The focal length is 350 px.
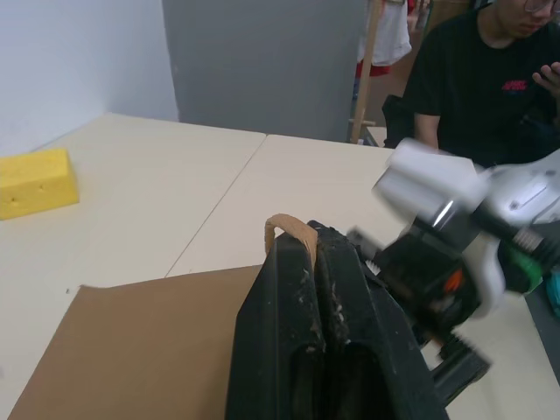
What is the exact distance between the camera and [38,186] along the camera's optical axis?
445 mm

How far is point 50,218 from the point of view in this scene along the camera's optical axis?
0.455 metres

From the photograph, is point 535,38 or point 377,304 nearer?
point 377,304

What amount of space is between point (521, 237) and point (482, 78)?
999 mm

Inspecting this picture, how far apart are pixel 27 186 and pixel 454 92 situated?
103.6 centimetres

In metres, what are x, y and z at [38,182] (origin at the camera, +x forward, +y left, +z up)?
(0.441, 0.312, 0.039)

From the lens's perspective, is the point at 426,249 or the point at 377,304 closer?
the point at 377,304

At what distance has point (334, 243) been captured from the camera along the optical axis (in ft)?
0.261

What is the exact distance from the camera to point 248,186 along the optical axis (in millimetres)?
525

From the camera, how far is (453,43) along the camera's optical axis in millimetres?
947

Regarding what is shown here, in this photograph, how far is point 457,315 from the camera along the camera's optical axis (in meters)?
0.159

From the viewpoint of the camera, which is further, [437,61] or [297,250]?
[437,61]

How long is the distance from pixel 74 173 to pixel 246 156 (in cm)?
27.4

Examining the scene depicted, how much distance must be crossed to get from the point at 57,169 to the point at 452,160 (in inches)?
19.29

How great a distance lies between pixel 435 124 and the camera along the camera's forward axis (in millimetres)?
1062

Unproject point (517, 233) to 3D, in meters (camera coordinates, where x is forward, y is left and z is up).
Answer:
(0.154, -0.106, -0.009)

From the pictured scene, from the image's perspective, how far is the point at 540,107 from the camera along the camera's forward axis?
0.999m

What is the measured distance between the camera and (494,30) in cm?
89.5

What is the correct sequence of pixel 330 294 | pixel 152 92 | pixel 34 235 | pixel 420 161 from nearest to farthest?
pixel 330 294
pixel 420 161
pixel 34 235
pixel 152 92

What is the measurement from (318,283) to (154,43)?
0.941 m

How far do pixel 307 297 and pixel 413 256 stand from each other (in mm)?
111

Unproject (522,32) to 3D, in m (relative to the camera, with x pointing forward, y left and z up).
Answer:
(0.871, -0.614, 0.457)

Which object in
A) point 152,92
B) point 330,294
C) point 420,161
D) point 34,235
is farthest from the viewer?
point 152,92
